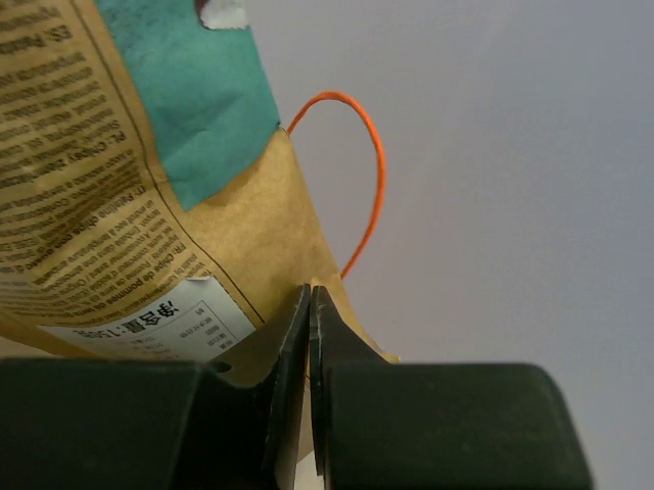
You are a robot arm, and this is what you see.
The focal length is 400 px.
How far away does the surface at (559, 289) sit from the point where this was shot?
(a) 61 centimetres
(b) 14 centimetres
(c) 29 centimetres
c

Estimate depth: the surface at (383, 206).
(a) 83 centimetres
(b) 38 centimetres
b

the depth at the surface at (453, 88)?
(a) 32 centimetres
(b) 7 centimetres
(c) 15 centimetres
a

